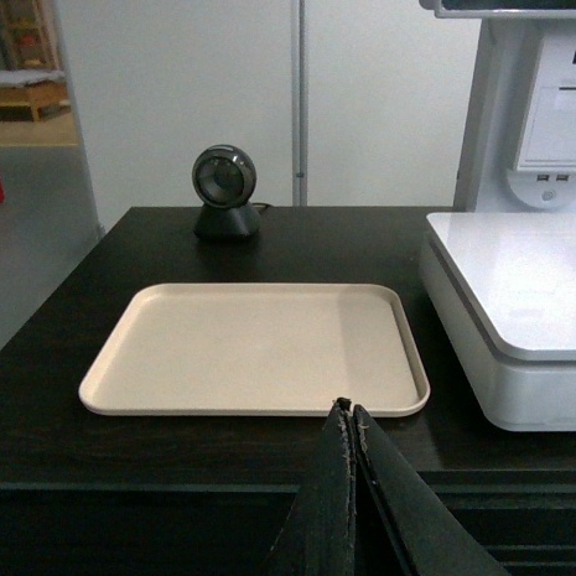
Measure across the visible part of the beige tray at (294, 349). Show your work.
Actual size ~ 30.2 cm
Edges: (102, 349), (415, 349)
Apparent size = 415 - 102 = 313 px
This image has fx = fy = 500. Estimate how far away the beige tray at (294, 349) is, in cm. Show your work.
Distance = focal length * actual size / apparent size = 500 * 30.2 / 313 = 48.2 cm
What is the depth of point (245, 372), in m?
0.467
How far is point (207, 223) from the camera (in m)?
0.733
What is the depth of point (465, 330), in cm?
43.3
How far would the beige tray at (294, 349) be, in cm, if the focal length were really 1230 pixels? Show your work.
Distance = focal length * actual size / apparent size = 1230 * 30.2 / 313 = 118.7 cm
